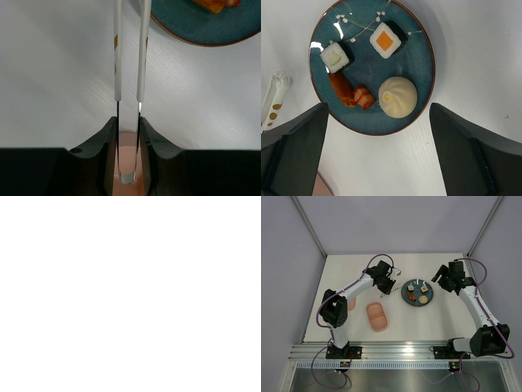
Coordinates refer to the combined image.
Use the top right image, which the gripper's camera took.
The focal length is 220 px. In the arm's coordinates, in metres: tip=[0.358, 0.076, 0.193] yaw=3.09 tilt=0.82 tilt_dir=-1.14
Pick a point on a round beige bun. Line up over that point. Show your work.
Round beige bun: pixel (397, 97)
Spot straight below the gripper: (432, 76)
Offset right in the image ≈ -0.041 m
Offset up in the image ≈ -0.027 m
Image right, in the arm's axes = (cos(yaw), sin(yaw)) = (cos(3.09), sin(3.09)) = (-0.999, 0.052)
Image up, in the arm's axes = (-sin(yaw), cos(yaw)) = (-0.052, -0.999)
Move = offset right × image right + offset up × image up = -0.041 × (-0.999, 0.052) + (-0.027) × (-0.052, -0.999) = (0.042, 0.025) m
Target = tip + move = (0.358, 0.076) + (0.042, 0.025) = (0.400, 0.101) m
Distance to move = √(0.042² + 0.025²) = 0.049 m
Lined up before the move (within 0.02 m)? 0.049 ≥ 0.02, so no
